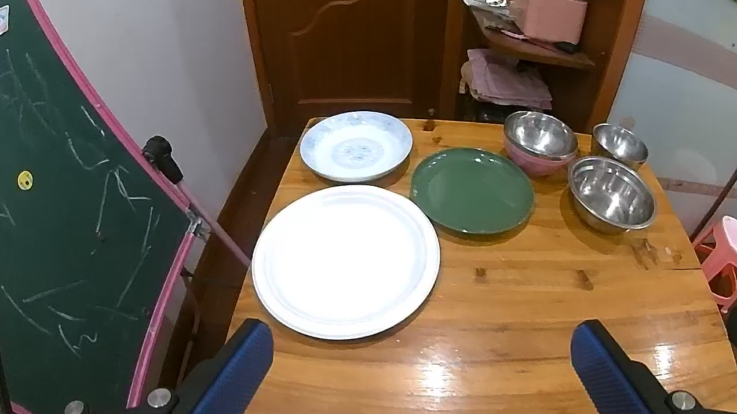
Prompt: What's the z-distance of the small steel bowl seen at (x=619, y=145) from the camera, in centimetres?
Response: Around 56.6 centimetres

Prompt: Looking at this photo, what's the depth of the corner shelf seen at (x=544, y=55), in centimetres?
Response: Around 82.9 centimetres

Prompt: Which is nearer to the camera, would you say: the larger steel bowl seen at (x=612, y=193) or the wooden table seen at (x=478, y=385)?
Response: The wooden table

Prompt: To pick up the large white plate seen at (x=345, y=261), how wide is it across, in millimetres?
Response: Around 231 millimetres

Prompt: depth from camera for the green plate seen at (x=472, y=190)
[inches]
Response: Around 20.2 inches

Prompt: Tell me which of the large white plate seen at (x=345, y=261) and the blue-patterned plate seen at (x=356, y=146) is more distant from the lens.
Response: The blue-patterned plate

